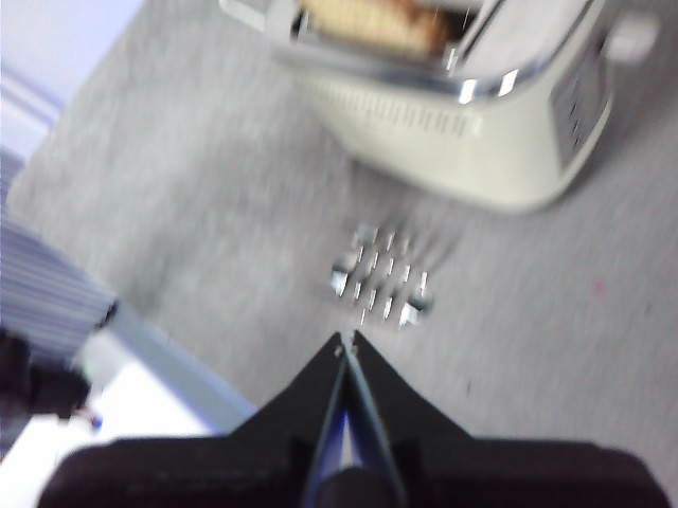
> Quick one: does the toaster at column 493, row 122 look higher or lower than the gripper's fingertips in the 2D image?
In the 2D image, the toaster at column 493, row 122 appears higher than the gripper's fingertips.
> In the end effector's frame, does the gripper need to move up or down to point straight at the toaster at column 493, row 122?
You'd move up.
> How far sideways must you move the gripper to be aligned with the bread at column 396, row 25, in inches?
Probably 1.3 in to the right.
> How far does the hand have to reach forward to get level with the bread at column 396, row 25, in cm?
Something like 25.4 cm.
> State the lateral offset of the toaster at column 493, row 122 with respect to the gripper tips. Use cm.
Should be 9.2 cm to the right.
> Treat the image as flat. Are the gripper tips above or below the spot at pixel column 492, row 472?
In the image, the gripper tips are above the spot at pixel column 492, row 472.
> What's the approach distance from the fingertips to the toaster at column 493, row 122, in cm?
20.8 cm from the fingertips.
